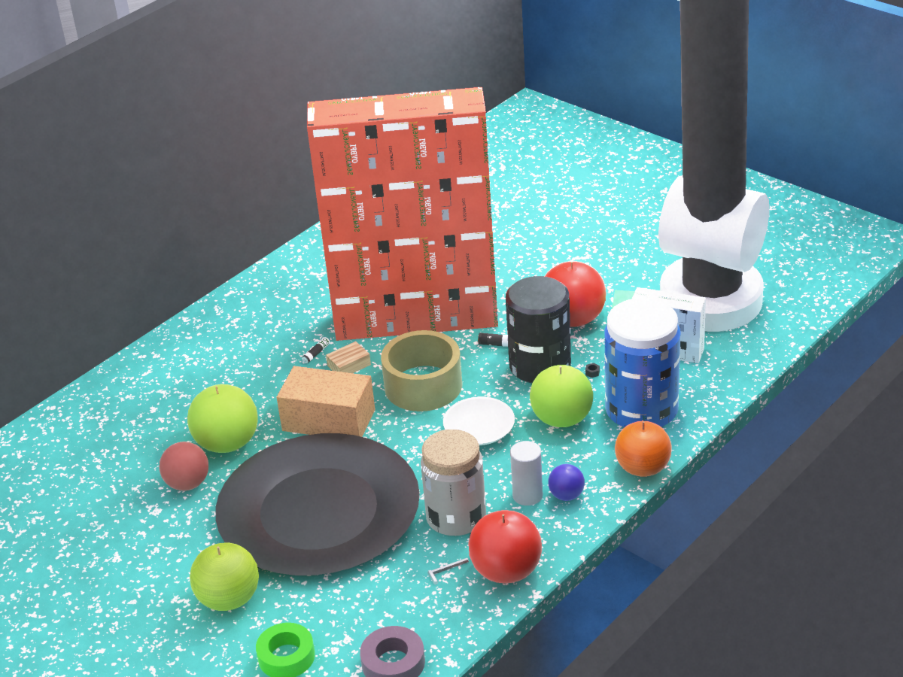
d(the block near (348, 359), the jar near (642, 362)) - 0.38 m
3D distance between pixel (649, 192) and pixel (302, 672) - 0.93 m
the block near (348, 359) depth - 1.98 m
